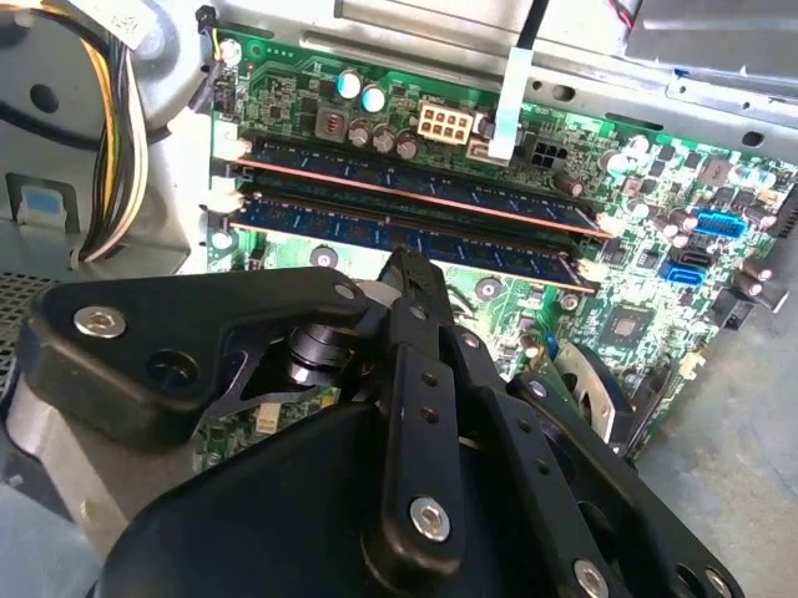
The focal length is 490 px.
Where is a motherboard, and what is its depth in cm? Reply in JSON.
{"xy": [619, 239], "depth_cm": 19.6}
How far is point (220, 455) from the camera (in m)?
0.270
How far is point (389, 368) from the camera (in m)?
0.093
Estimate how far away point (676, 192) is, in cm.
20.5
